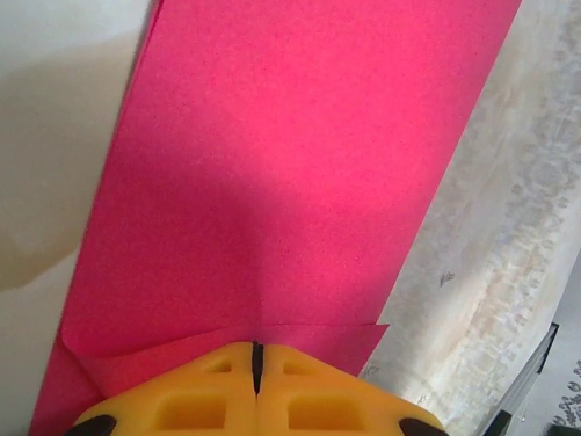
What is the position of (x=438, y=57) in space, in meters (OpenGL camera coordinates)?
(0.037, 0.040, -0.115)

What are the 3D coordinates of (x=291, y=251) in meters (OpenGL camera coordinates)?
(0.000, -0.007, -0.094)

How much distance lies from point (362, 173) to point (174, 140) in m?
0.053

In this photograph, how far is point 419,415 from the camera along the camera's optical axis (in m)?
0.067

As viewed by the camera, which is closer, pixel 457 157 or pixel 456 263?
pixel 457 157

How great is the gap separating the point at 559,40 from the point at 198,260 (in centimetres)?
19.2

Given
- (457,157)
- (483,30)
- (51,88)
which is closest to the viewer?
(51,88)

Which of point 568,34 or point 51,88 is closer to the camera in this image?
point 51,88

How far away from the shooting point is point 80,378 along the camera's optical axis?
0.064m

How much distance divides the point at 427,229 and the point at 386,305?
2.8 cm

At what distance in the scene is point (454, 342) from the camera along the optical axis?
0.230 m

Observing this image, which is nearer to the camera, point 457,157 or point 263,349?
point 263,349

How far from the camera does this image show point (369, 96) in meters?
0.097

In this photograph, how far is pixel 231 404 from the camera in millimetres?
68

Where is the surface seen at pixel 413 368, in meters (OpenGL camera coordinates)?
(0.050, -0.061, -0.192)

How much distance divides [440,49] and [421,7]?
0.053 ft

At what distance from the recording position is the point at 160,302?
2.80 inches

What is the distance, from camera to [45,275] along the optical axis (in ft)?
0.180

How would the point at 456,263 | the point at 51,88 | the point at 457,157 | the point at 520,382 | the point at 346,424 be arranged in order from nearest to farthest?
the point at 51,88, the point at 346,424, the point at 457,157, the point at 456,263, the point at 520,382

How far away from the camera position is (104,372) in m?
0.067

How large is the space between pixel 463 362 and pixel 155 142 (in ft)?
0.816

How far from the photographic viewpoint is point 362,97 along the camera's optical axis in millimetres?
95

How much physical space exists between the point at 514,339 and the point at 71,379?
0.389 meters
